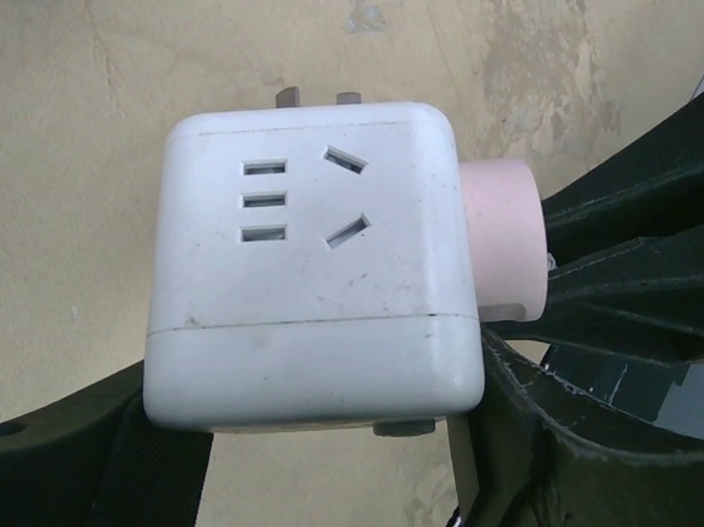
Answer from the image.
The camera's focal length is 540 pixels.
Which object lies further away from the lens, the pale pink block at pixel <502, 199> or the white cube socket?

the pale pink block

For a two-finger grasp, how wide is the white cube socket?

Looks like 5.3 centimetres.

